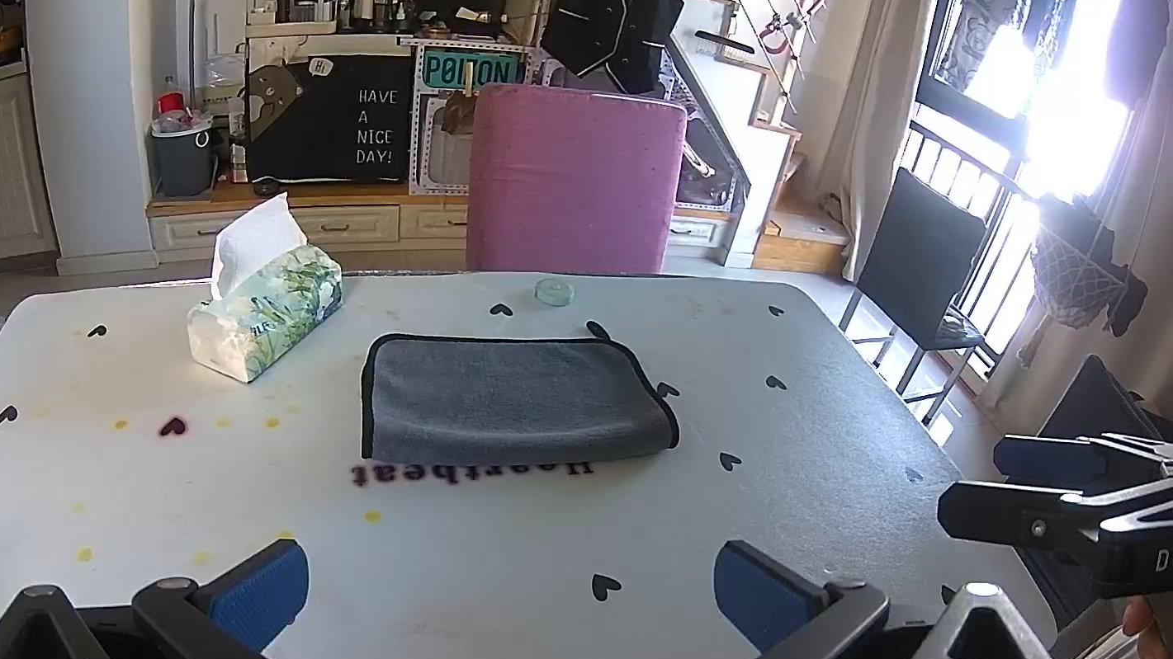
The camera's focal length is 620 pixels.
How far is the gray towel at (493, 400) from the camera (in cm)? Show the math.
Actual size ≈ 29.4 cm
Edge pixels: (363, 398), (668, 405)
Size in the image = √((668 − 363)² + (405 − 398)²) = 305 px
Depth = focal length × actual size ÷ size in the image = 620 × 29.4 ÷ 305 = 59.8 cm
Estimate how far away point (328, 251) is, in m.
2.191
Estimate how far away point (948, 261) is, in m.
1.454
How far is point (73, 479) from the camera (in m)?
0.455
